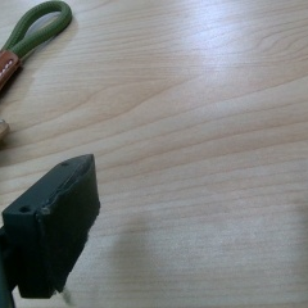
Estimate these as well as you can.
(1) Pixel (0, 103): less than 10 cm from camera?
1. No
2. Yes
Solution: 1
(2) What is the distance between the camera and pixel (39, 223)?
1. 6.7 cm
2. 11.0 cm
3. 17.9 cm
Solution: 1
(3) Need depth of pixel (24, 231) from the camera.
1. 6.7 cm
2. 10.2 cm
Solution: 1
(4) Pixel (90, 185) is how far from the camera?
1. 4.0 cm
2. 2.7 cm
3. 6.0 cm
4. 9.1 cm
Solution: 4
